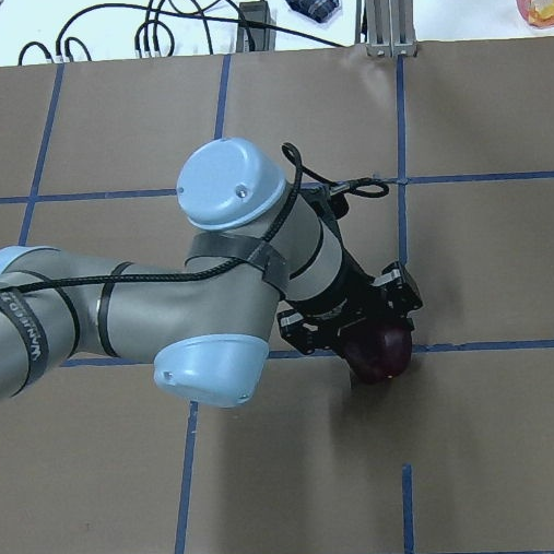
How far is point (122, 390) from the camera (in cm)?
88.0
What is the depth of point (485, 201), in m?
0.959
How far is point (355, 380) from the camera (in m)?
0.867
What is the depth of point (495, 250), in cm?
93.4
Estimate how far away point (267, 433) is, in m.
0.853
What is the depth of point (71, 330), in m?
0.543
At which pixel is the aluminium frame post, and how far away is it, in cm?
(390, 28), 102.6 cm
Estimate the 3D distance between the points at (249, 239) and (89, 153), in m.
0.592
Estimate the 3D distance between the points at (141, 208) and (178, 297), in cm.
48.6
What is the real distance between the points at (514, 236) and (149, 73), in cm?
57.6
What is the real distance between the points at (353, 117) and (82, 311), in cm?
58.8
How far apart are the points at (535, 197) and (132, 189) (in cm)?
52.1
